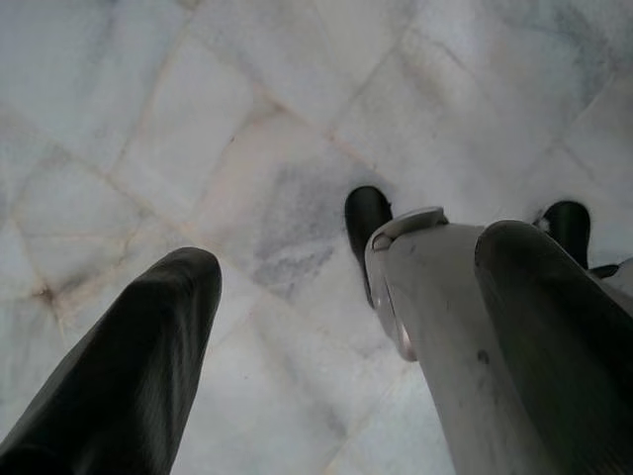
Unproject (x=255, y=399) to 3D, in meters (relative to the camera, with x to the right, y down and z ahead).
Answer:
(-0.104, 0.262, 0.645)

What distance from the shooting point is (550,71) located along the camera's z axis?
0.567 meters

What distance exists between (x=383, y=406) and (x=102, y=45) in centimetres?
70.5

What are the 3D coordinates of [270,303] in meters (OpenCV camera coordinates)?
(-0.077, 0.103, 0.626)

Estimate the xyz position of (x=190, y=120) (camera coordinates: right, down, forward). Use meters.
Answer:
(-0.196, -0.177, 0.603)

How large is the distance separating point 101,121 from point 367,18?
0.430m

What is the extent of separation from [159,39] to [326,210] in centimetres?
35.7

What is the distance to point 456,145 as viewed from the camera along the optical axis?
0.585m

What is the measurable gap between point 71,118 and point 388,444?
2.353 ft

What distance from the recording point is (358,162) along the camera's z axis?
0.595 meters

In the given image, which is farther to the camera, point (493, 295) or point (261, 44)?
point (261, 44)

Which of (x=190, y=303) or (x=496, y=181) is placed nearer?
(x=190, y=303)

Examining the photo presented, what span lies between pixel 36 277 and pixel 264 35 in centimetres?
53.0

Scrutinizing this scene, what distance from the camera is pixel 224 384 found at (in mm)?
645

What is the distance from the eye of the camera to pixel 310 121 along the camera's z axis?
592mm

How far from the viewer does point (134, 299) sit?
7.0cm

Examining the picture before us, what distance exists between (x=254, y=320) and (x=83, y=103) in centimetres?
42.7

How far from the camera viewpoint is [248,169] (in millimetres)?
606

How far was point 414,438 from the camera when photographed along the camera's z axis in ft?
2.087

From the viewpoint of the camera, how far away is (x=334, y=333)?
62.5 cm
